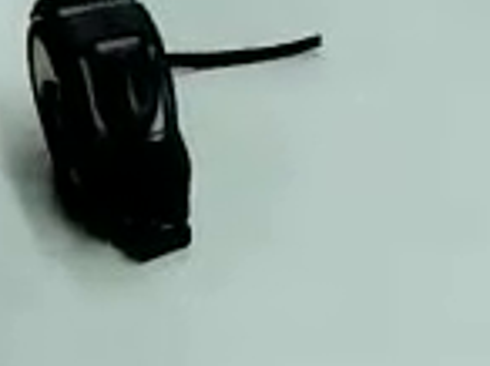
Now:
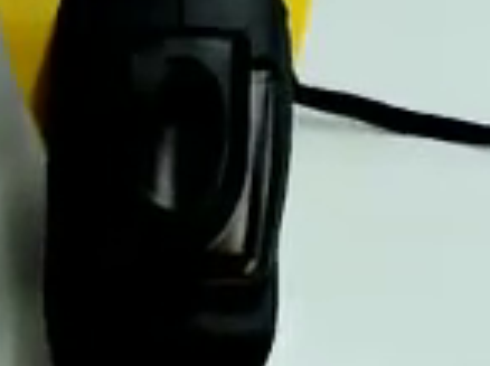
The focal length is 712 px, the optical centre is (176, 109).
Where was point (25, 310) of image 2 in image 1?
[42, 206]
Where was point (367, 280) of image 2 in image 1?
[217, 141]
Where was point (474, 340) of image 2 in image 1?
[287, 151]
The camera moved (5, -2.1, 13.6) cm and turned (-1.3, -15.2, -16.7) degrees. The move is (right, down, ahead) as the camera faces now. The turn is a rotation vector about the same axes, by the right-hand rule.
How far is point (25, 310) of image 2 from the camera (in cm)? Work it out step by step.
Match in image 1: (42, 206)
Lens distortion: too large to triangulate
Depth ~ 16.4 cm
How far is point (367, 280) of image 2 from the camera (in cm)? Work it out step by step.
Match in image 1: (217, 141)
Lens distortion: too large to triangulate
Depth ~ 18.2 cm
